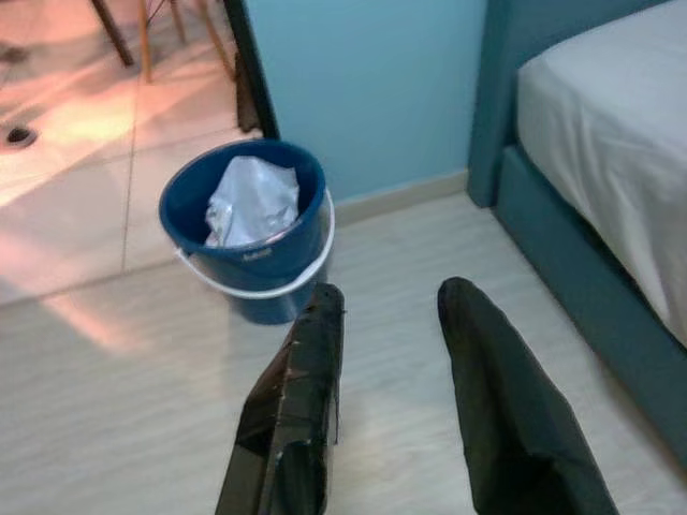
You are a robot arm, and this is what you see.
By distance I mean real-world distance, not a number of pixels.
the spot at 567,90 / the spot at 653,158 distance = 18.5 cm
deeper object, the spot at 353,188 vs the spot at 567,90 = the spot at 353,188
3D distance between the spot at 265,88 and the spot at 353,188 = 30.0 cm
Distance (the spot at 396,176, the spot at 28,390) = 87.8 cm
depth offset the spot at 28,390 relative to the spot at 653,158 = 33.7 cm
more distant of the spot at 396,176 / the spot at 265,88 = the spot at 396,176
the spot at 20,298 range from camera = 101.0 cm
